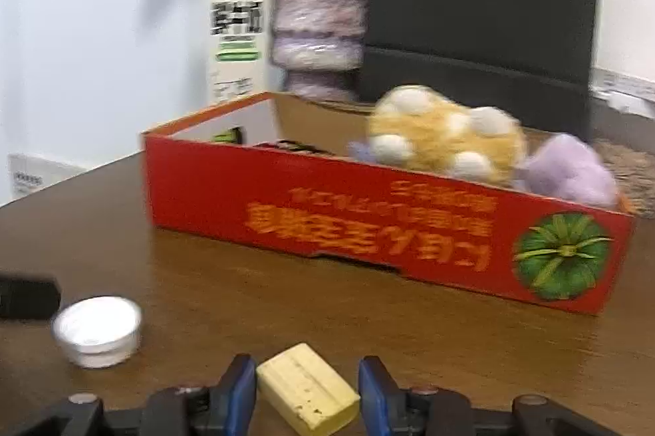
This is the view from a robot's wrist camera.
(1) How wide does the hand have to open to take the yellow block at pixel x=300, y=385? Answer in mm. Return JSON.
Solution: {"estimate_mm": 21}
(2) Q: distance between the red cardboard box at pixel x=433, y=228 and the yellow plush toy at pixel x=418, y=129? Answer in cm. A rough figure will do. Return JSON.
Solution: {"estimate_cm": 6}
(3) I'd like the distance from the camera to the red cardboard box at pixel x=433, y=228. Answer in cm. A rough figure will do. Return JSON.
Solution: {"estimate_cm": 29}
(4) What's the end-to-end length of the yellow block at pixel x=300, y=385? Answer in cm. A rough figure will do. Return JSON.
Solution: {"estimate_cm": 3}
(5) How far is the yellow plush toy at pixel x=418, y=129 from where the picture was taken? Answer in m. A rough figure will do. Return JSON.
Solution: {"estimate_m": 0.29}
